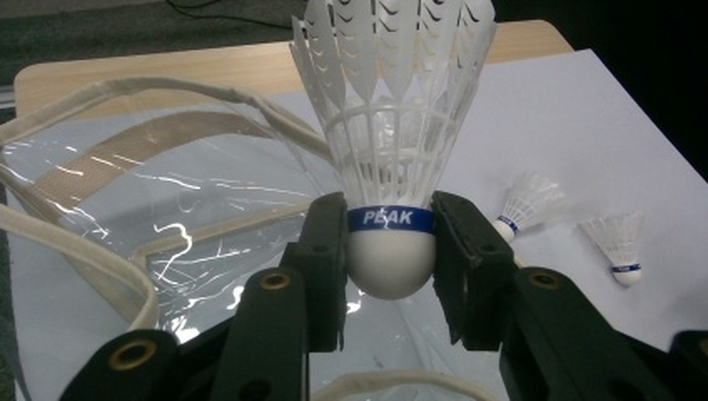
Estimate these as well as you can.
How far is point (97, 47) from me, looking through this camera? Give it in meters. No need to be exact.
1.17

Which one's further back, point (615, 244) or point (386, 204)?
point (615, 244)

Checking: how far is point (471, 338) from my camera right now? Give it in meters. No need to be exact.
0.08

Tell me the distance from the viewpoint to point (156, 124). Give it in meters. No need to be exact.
0.25

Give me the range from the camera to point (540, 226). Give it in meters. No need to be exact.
0.41

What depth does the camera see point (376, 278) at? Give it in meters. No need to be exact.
0.09

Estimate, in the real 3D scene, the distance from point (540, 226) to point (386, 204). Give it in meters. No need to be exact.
0.39

